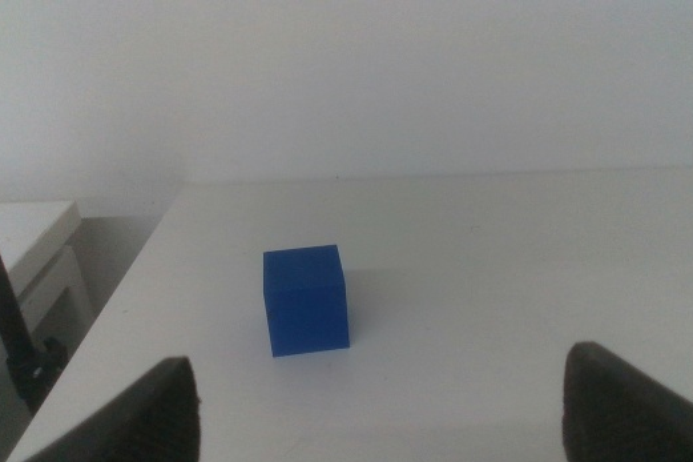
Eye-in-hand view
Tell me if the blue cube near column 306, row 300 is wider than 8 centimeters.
Nope.
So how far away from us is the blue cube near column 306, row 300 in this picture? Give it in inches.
Around 14.2 inches.
